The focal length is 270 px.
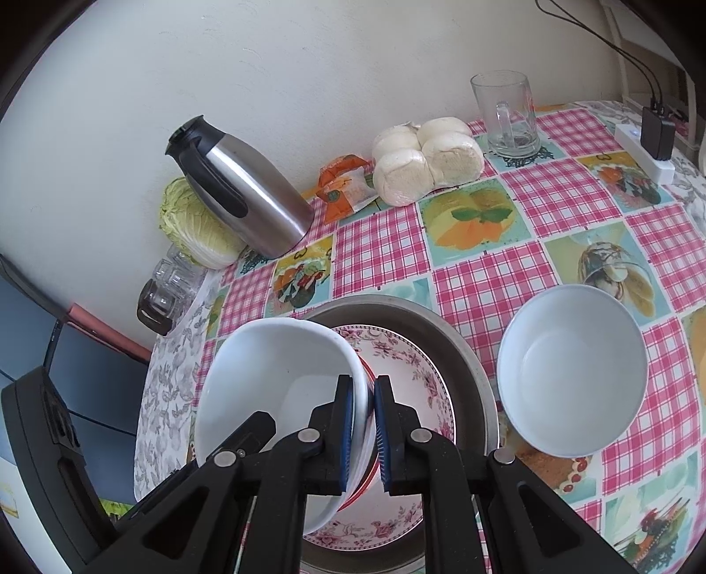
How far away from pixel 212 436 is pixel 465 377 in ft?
0.54

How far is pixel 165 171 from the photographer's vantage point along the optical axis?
0.45m

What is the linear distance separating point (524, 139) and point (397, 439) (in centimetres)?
38.7

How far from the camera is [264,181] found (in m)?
0.36

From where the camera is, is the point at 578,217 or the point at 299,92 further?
the point at 299,92

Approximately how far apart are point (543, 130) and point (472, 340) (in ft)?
1.22

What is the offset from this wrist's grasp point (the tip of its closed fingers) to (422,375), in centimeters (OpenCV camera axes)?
(4.5, 0.9, 5.7)

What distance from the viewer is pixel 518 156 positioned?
0.936 feet

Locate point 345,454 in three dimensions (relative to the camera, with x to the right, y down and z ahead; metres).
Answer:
(-0.004, 0.043, 0.074)

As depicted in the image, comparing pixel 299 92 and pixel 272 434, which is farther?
pixel 299 92

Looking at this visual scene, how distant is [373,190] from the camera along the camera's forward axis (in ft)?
1.17

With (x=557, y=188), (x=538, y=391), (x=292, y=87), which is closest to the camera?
(x=538, y=391)

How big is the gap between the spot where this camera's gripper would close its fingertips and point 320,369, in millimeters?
41

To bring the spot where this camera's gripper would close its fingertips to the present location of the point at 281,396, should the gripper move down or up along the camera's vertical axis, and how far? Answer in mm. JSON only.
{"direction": "down", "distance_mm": 21}

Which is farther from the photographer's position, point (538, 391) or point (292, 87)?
point (292, 87)

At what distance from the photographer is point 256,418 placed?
0.487 feet

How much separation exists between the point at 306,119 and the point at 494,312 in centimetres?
46.3

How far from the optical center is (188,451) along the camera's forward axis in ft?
1.14

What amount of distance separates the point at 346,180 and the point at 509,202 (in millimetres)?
233

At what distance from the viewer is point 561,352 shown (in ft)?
0.52

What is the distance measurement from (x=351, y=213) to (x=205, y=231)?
0.27m

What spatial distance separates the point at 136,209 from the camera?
523 mm

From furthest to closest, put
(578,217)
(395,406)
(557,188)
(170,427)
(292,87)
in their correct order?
(170,427)
(292,87)
(557,188)
(578,217)
(395,406)

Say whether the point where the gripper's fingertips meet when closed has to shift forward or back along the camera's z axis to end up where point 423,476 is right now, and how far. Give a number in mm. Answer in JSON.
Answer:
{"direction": "back", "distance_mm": 65}

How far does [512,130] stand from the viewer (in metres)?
0.24

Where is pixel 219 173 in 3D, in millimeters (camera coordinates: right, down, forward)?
(-191, -191, 303)

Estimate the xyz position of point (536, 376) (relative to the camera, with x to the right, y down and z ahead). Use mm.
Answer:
(130, 47, 162)
